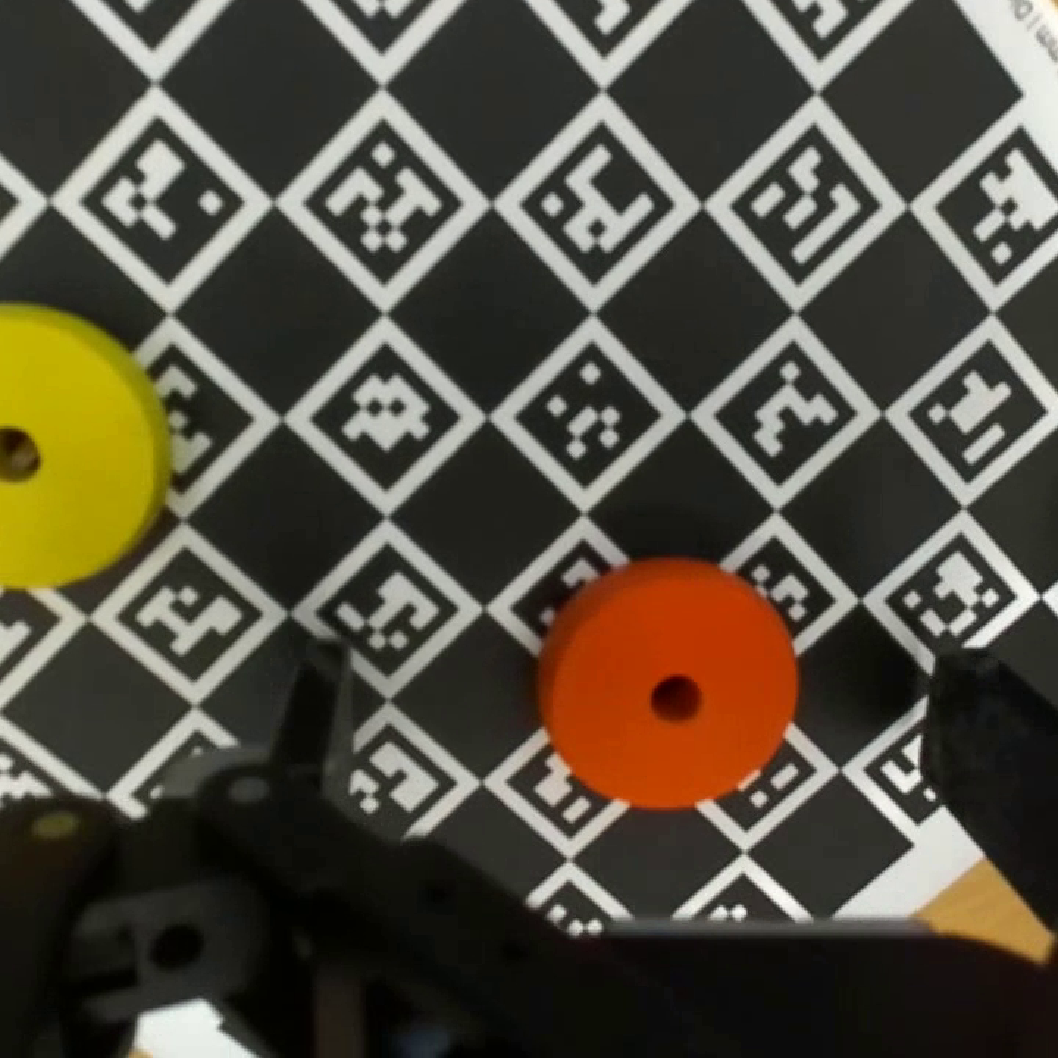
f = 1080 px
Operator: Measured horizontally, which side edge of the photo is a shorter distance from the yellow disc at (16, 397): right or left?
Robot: left
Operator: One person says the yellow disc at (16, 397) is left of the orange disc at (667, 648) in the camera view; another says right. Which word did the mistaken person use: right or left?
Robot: right
